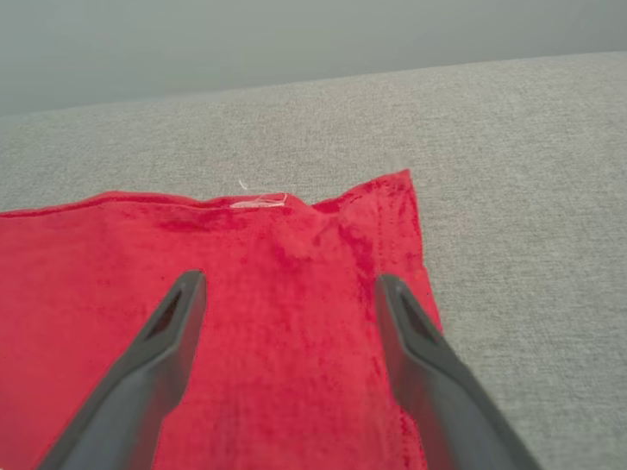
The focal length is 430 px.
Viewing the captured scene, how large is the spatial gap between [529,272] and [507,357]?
0.138ft

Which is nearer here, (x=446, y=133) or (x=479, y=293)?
(x=479, y=293)

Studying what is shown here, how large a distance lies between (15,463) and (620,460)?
0.626 ft

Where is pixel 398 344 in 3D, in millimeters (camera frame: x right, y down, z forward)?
(17, 22, 85)

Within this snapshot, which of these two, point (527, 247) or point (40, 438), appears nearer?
point (40, 438)

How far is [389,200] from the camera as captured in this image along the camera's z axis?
0.20m

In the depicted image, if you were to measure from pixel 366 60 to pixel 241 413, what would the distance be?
473mm

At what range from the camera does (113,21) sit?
50.0cm

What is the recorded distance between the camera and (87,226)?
0.661 ft

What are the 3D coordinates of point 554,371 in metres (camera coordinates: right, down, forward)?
(0.081, 0.046, 0.148)

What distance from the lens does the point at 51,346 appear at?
6.32 inches

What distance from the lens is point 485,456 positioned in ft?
0.21

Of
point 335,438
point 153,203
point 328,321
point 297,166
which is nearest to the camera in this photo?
point 335,438

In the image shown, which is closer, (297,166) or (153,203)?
(153,203)

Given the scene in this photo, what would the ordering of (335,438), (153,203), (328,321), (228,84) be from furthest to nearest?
(228,84)
(153,203)
(328,321)
(335,438)

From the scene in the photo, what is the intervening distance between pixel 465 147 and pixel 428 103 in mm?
58

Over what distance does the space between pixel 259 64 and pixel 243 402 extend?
0.47m

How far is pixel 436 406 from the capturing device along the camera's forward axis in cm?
7.3

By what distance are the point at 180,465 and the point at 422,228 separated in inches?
5.38

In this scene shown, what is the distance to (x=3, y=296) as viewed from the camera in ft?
0.59

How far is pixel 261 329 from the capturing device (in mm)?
161

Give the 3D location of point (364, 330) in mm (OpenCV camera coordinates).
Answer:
(18, 35, 156)

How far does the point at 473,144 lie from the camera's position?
243 millimetres
